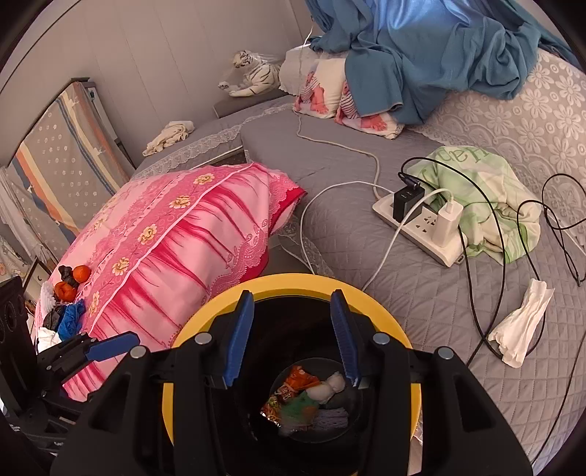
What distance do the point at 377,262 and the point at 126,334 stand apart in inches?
14.42

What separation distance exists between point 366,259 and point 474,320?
0.218 metres

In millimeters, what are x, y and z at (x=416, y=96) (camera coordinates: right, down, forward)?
(412, -474, 557)

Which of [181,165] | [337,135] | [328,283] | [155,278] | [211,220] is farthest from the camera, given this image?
[181,165]

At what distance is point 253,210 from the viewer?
432 mm

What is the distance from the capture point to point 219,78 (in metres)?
1.799

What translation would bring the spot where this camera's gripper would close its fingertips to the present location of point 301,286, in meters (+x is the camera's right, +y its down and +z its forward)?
(0.008, 0.018, 0.121)

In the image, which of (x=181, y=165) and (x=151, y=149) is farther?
(x=151, y=149)

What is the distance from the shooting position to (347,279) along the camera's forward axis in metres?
0.426

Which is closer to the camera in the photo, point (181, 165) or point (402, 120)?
point (402, 120)

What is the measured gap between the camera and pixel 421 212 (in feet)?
1.235

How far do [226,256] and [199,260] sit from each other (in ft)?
0.183

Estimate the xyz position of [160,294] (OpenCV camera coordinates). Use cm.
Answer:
(-19.4, 8.3, 28.2)

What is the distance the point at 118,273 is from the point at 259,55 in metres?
2.254

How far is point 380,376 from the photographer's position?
6.0 centimetres

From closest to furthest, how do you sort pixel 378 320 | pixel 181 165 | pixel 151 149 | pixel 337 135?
pixel 378 320
pixel 337 135
pixel 181 165
pixel 151 149

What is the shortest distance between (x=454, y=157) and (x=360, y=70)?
612mm

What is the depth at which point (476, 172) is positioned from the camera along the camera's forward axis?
13.15 inches

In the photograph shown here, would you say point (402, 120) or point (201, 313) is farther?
point (402, 120)

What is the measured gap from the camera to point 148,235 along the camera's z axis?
13.71 inches

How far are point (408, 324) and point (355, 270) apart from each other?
5.78 inches

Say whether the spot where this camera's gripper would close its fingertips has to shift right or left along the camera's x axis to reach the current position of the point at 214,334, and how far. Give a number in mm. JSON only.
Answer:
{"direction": "left", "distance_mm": 35}

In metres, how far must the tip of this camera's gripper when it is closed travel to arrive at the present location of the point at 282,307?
0.151

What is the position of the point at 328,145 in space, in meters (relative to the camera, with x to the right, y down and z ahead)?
(0.127, -0.331, 0.748)

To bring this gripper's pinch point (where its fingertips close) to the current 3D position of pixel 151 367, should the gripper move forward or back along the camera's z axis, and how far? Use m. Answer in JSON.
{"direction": "back", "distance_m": 0.068}

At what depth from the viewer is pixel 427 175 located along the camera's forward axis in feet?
1.327

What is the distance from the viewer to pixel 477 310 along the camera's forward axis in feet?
0.792
